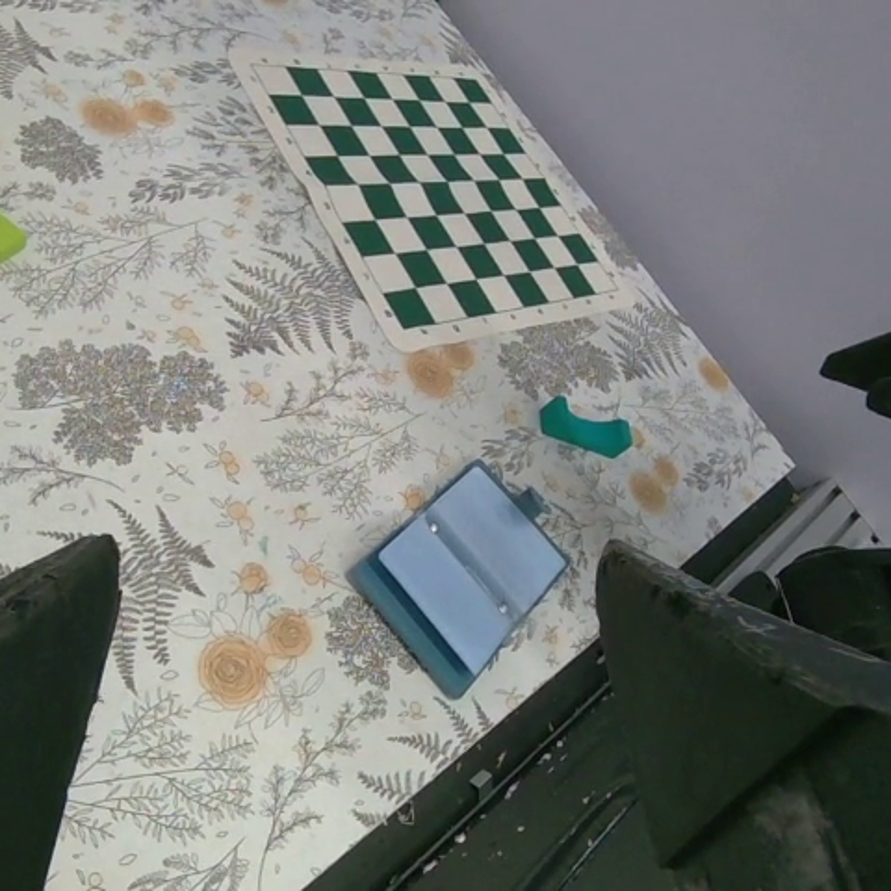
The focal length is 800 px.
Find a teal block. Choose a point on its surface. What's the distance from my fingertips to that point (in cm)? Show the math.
Where the fingertips would meet: at (350, 555), depth ≈ 14.9 cm
Teal block: at (583, 427), depth ≈ 66.5 cm
Ahead = object depth − fingertip depth = 66.5 − 14.9 = 51.6 cm
Right of the fingertips ≈ 18.7 cm
Down from the fingertips ≈ -4.1 cm
Total distance = √(ahead² + right² + down²) = √(51.6² + 18.7² + (-4.1)²) = 55.0 cm
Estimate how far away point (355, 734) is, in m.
0.457
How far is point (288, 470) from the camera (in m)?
0.525
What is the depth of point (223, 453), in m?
0.508
